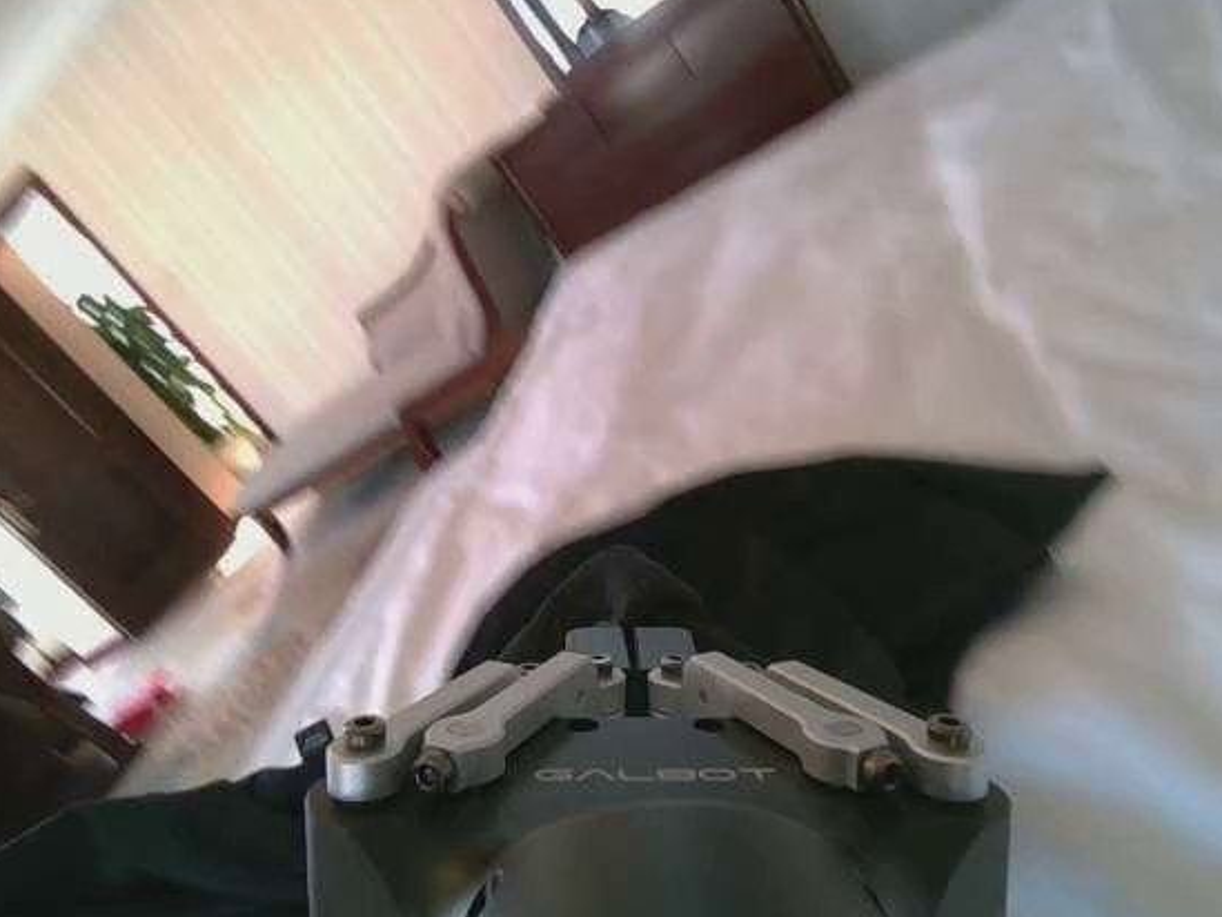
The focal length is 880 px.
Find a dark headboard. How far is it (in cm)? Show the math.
Pixel: (722, 67)
Edge pixels: (516, 187), (808, 16)
Apparent size = √((808 − 516)² + (187 − 16)²) = 338 px
Physical size ≈ 112.5 cm
Depth = focal length × physical size ÷ apparent size = 880 × 112.5 ÷ 338 = 292.9 cm
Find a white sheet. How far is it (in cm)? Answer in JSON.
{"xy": [1029, 257], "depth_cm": 64.1}
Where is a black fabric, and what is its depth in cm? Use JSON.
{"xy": [862, 568], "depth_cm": 47.8}
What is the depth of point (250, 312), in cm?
425.8
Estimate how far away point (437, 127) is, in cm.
361.4
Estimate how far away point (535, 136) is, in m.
3.068
